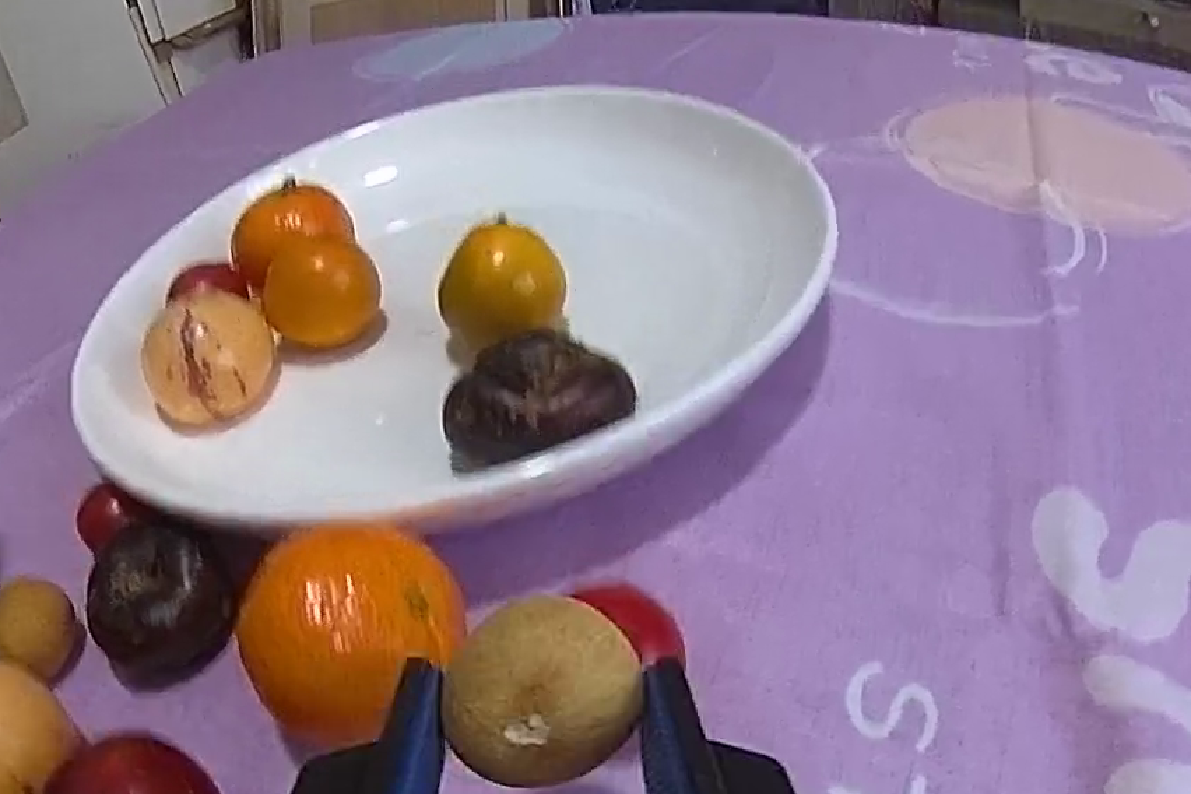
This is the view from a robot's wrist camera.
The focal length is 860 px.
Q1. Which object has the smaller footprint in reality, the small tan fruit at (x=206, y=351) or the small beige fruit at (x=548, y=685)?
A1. The small beige fruit

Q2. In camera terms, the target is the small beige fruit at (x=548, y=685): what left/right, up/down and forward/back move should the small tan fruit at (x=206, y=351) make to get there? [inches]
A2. 4.1 inches right, 2.6 inches down and 5.3 inches back

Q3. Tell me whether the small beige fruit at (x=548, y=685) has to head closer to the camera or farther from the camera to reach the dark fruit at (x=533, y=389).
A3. Farther

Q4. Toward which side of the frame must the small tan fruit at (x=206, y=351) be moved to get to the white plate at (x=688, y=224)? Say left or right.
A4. Right

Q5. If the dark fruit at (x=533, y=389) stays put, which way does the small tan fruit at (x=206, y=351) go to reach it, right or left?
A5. Right

